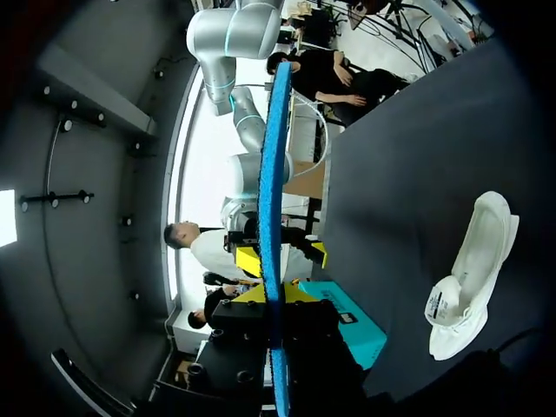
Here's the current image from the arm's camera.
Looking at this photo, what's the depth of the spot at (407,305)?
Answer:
0.31 m
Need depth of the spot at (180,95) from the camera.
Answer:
2.53 m
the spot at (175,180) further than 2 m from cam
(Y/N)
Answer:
Y
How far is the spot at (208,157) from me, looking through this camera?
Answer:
3.05 m
